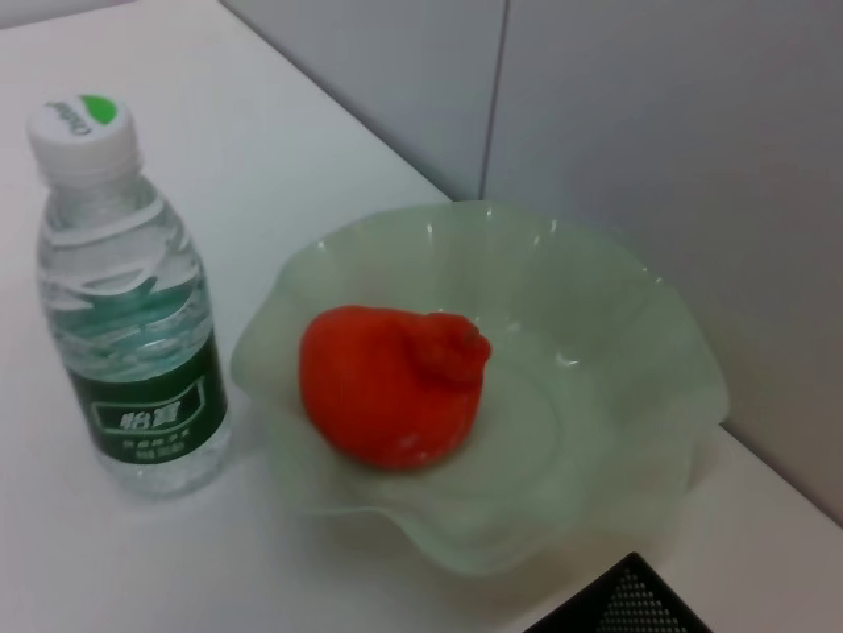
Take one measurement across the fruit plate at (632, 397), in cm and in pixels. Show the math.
Actual span ≈ 20.4 cm
Edges: (266, 299), (689, 469)
Span in the image = sqrt((689 - 266)^2 + (469 - 299)^2) = 456 px
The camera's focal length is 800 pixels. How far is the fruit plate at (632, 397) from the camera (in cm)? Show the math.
Depth = focal length * actual span / span in the image = 800 * 20.4 / 456 = 35.8 cm
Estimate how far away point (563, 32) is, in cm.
40.3
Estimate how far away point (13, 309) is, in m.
0.437
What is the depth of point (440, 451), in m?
0.360
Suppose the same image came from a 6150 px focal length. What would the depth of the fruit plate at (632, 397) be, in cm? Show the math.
Depth = focal length * actual span / span in the image = 6150 * 20.4 / 456 = 275.1 cm
